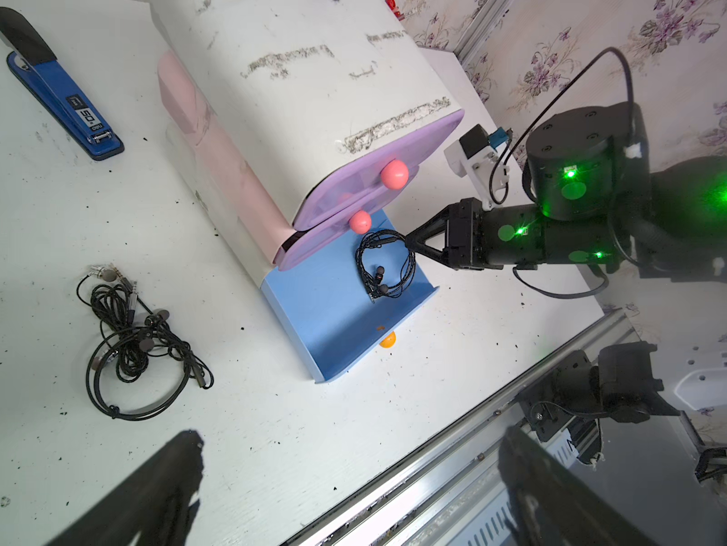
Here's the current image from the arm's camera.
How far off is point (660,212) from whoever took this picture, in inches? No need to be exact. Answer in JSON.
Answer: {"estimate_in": 9}
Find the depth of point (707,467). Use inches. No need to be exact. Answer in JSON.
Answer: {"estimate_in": 24}
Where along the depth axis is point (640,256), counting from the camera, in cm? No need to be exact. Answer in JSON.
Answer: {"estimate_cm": 24}
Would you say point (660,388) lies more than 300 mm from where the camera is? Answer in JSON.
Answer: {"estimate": true}
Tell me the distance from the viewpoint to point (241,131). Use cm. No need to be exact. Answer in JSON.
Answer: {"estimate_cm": 21}
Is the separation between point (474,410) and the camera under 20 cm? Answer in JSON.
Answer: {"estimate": false}
